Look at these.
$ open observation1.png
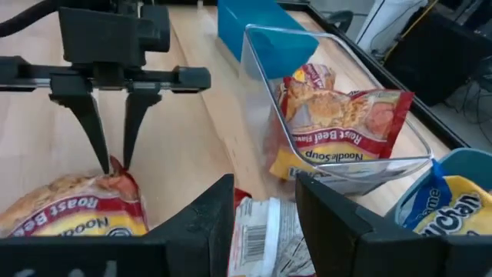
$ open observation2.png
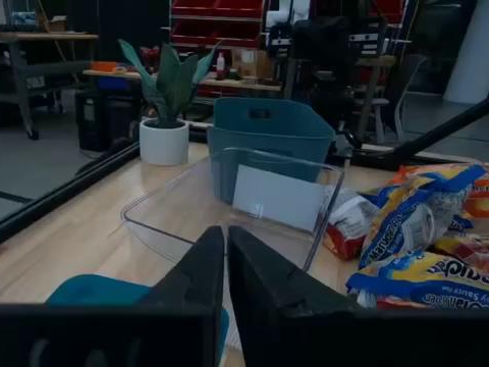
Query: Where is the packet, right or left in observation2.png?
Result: Right.
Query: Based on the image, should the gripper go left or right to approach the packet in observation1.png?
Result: Left.
